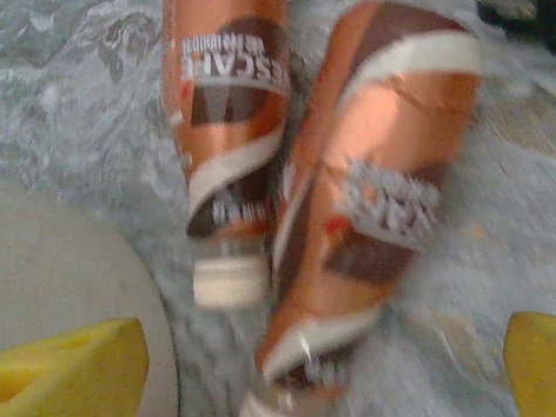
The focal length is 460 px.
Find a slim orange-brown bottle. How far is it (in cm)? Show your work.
Location: (226, 79)
Edge pixels: (167, 115), (286, 115)
Apparent span = 286 - 167 = 119 px
True span ~ 5.1 cm
Depth = focal length * true span / apparent span = 460 * 5.1 / 119 = 19.7 cm
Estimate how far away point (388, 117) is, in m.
0.149
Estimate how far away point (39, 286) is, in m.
0.156
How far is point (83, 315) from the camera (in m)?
0.168
